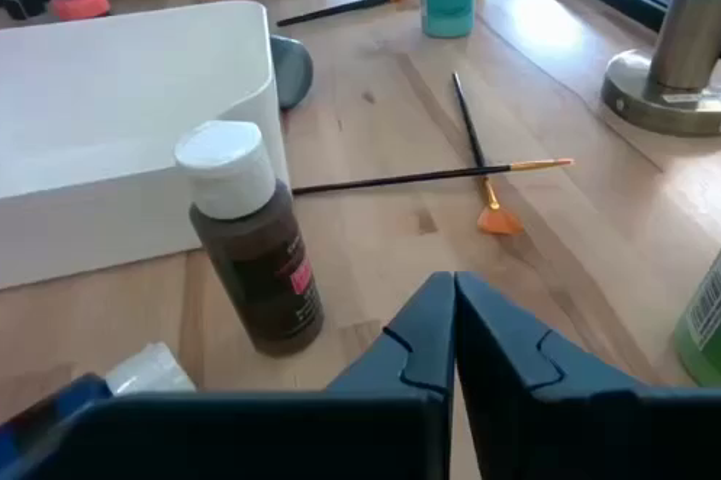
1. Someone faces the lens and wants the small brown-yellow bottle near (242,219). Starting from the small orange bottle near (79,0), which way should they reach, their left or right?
left
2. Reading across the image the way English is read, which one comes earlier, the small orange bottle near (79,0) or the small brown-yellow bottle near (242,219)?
the small orange bottle
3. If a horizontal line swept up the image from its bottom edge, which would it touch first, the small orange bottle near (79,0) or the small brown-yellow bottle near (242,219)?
the small brown-yellow bottle
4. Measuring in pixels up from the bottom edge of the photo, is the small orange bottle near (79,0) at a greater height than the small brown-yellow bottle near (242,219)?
yes
